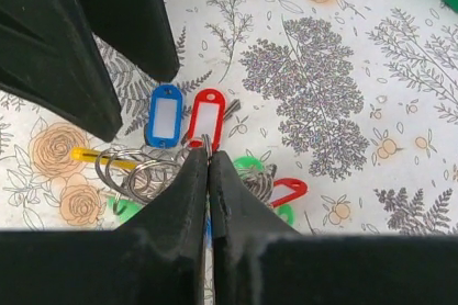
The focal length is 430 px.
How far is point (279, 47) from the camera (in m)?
0.329
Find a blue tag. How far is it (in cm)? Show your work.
Pixel: (162, 135)
Edge pixels: (149, 114), (182, 118)
Apparent span = sqrt((182 - 149)**2 + (118 - 114)**2) = 33 px
True span ~ 2.3 cm
Depth = focal length * true span / apparent span = 430 * 2.3 / 33 = 30.0 cm
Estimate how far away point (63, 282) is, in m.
0.032
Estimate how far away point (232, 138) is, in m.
0.298
